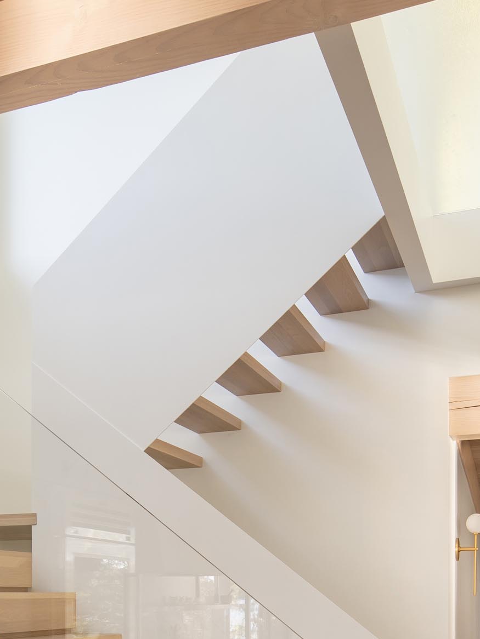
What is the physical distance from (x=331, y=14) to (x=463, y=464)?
3.40m

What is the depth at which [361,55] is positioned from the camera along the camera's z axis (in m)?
2.42

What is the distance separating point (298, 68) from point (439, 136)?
0.89 meters

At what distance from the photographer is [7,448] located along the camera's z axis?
3.38 metres

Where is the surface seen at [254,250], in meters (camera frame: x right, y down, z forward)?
(0.06, -0.28, 3.79)

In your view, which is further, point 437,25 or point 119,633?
point 437,25

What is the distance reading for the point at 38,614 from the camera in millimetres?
2936

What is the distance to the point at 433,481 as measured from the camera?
4.07 m

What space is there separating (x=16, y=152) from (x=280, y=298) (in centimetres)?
292

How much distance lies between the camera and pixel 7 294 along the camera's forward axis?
5.74 m

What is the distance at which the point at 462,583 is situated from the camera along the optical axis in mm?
4639

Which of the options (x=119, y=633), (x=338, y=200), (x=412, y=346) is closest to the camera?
(x=119, y=633)

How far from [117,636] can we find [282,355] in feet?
6.27

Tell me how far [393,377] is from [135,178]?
150 cm

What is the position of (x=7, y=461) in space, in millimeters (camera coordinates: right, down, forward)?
(-883, 541, 3356)

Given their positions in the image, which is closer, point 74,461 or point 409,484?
point 74,461

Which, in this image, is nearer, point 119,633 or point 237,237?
point 119,633

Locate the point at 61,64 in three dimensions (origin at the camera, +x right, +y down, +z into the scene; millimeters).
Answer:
(-330, -461, 1727)

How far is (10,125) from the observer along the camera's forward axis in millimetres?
6012

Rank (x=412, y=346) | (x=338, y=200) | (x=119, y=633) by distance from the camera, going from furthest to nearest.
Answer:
(x=412, y=346)
(x=338, y=200)
(x=119, y=633)

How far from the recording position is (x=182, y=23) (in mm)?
1633

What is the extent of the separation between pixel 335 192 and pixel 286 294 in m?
0.44

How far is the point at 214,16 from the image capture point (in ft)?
5.28
